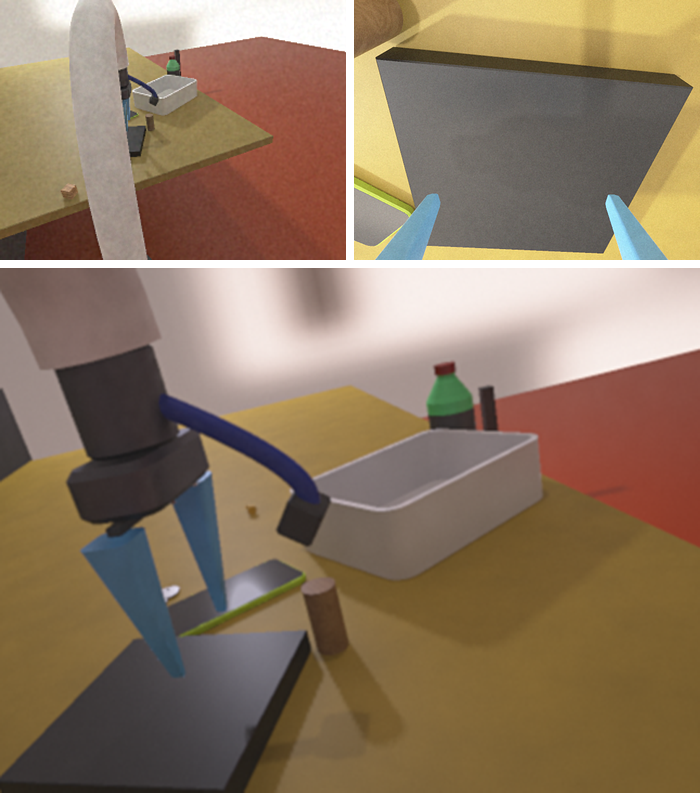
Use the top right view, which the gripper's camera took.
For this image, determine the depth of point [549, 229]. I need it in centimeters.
About 19.8 cm

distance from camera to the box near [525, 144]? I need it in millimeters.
About 146 mm

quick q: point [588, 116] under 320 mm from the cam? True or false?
True

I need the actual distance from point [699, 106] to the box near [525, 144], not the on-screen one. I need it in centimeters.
About 11.9 cm

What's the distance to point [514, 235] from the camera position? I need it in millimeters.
About 202 mm

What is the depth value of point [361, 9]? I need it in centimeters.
About 9.3 cm

